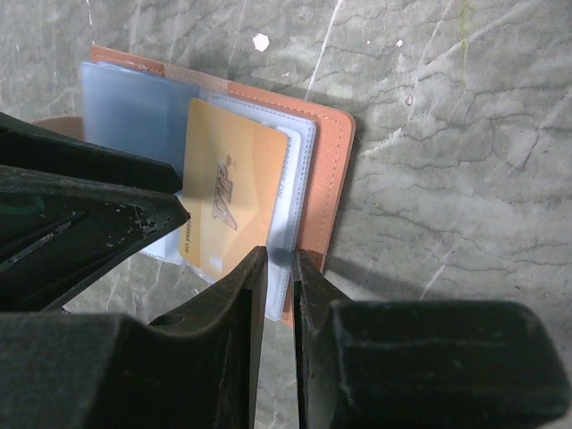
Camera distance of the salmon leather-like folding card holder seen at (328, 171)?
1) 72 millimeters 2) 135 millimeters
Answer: 2
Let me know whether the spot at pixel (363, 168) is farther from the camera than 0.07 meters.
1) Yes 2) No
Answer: 1
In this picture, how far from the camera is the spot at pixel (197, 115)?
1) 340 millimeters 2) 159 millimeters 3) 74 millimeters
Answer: 2
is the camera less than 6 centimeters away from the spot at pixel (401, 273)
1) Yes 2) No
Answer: 2
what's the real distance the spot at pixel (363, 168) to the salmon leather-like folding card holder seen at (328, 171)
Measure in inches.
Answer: 0.5 inches
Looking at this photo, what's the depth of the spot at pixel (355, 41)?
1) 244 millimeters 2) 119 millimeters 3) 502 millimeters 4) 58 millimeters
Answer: 2
